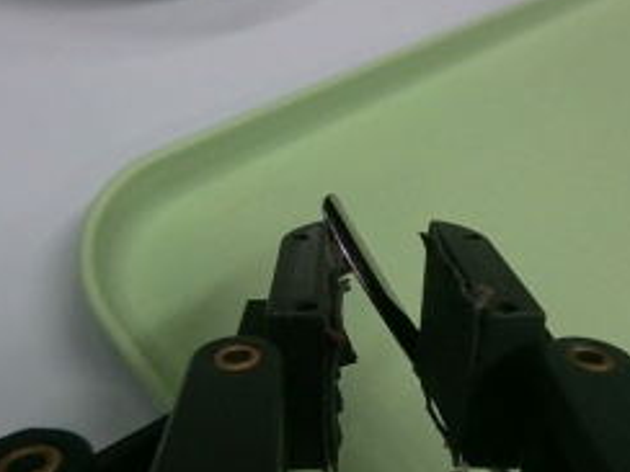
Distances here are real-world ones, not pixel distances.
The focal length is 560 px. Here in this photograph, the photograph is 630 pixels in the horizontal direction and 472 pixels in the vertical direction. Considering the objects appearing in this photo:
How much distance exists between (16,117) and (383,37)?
0.440 ft

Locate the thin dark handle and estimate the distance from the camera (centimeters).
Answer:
(367, 269), 11.6 centimeters

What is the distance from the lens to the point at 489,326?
74mm

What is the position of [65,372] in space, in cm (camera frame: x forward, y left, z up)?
(11.9, 5.3, -2.9)

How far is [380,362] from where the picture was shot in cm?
13.1

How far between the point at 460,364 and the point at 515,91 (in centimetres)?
16.1

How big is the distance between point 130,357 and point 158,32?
12.3 centimetres

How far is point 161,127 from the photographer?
16.6 centimetres

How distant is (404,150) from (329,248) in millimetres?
88

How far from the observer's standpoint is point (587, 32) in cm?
25.5

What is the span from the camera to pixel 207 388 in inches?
2.57

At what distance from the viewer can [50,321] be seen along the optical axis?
125 mm

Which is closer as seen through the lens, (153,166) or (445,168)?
(153,166)

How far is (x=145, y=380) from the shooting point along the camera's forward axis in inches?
4.30

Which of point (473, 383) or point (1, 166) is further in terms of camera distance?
point (1, 166)

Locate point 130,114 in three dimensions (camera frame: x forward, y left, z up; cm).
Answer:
(16.6, 5.4, 3.6)

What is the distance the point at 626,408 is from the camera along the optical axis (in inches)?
2.41

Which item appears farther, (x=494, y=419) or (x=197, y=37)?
(x=197, y=37)
